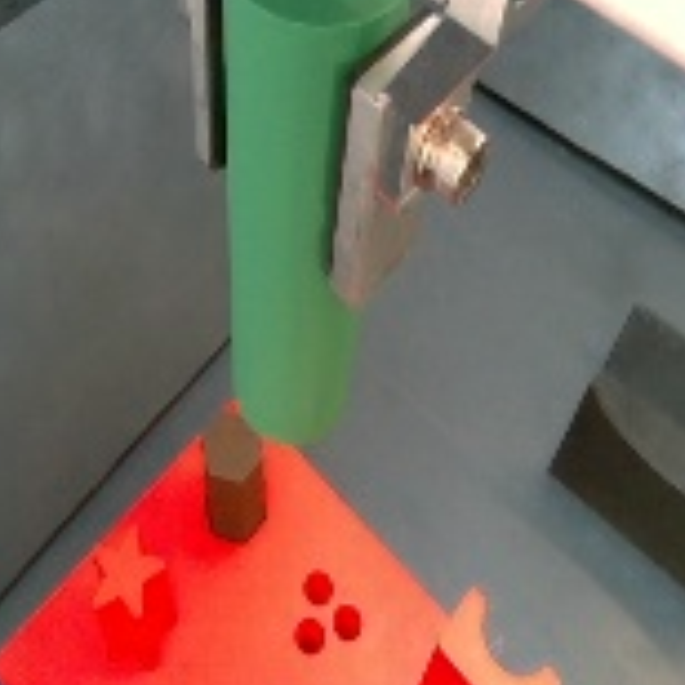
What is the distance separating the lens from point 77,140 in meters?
0.42

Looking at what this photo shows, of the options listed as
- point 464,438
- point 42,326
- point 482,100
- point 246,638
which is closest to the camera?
point 246,638

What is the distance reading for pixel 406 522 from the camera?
446 mm

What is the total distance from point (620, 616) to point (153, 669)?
0.27 meters

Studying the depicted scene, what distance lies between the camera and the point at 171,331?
0.46m

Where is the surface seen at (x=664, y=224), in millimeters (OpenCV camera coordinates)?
(255, -71, 589)

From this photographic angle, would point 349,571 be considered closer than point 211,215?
Yes

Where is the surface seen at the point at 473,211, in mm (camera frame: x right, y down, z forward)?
(104, -80, 580)

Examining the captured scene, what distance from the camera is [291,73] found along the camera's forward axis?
0.12 m

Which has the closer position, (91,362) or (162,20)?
(91,362)

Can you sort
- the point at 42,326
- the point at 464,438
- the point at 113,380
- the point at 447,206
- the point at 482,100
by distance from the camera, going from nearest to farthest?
the point at 42,326 → the point at 113,380 → the point at 464,438 → the point at 447,206 → the point at 482,100

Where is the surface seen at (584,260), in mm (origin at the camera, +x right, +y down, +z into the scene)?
(185, -48, 564)

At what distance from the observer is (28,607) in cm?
39.4

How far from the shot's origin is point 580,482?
0.46 m

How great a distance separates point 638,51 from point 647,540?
311 mm

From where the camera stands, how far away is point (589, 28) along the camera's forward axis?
609 millimetres

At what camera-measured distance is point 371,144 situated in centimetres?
11.7

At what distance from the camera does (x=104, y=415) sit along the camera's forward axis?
430mm

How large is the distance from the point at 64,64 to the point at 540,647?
15.18 inches

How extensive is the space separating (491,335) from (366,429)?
0.11 metres

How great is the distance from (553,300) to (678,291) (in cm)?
9.6

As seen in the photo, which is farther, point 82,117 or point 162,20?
point 162,20

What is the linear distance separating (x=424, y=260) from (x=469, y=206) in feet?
0.20
